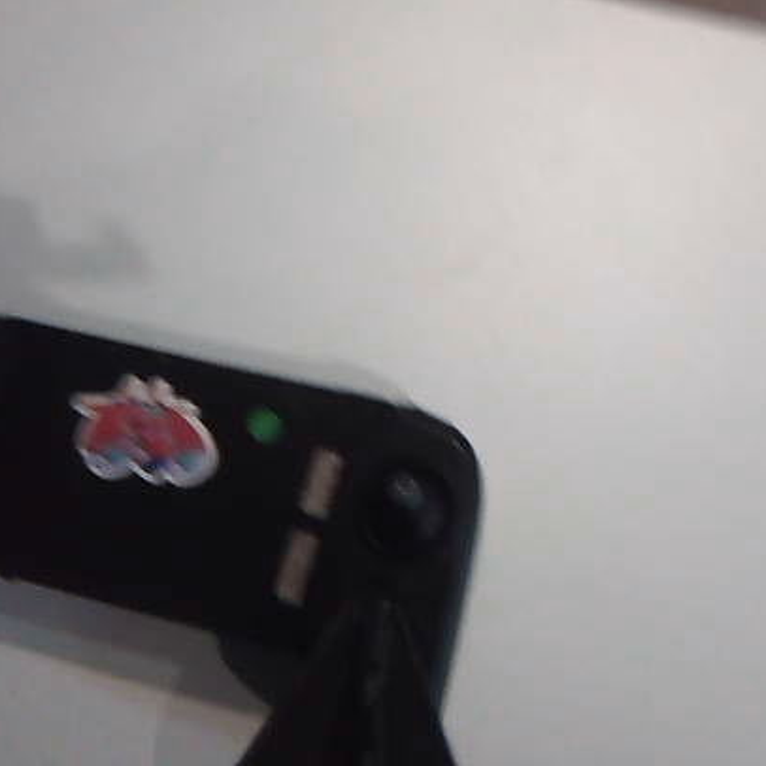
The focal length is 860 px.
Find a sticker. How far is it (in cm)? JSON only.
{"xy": [144, 431], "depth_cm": 28.2}
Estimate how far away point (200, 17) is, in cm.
35.7
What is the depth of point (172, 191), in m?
0.338
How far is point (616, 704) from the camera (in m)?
0.273
